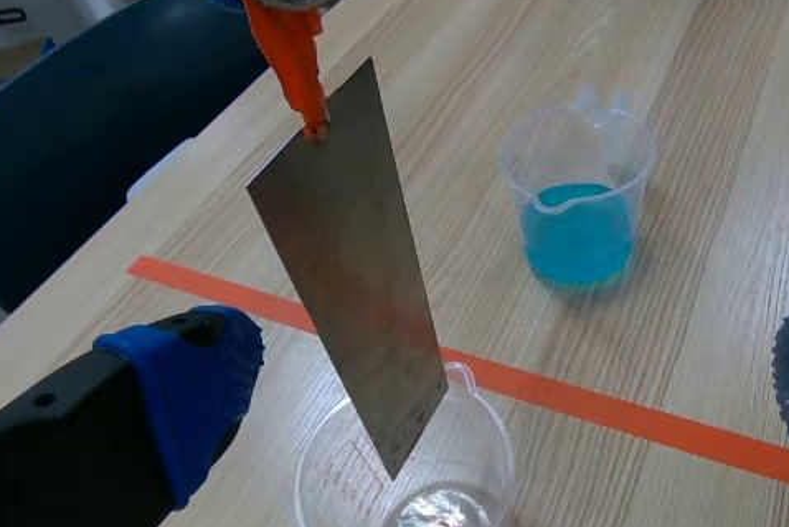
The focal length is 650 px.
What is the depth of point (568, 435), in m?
0.36
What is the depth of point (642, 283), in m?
0.43
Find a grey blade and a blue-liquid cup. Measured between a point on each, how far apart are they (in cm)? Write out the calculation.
Grey blade: pixel (327, 199), depth ≈ 14.1 cm
Blue-liquid cup: pixel (578, 162), depth ≈ 45.2 cm
Offset in the image plane ≈ 13.3 cm
Depth offset = 45.2 − 14.1 = 31.1 cm
Straight-line distance = √(offset in the image plane² + depth offset²) = √(13.3² + 31.1²) = 33.8 cm
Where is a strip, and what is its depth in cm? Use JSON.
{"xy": [743, 451], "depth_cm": 34.3}
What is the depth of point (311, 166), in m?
0.13
